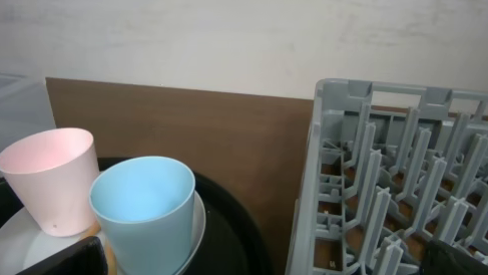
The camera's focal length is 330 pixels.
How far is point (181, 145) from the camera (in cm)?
47.6
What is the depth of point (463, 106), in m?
0.425
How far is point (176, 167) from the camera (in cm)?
26.8
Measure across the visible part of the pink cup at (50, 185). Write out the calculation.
Physical size ≈ 10.0 cm
Opposite edges: (41, 132), (59, 236)
Size in the image = √((59 − 41)² + (236 − 132)²) = 106 px
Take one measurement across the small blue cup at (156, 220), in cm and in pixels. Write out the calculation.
Physical size ≈ 6.3 cm
Opposite edges: (98, 220), (191, 220)
Size in the image = 191 − 98 = 93 px
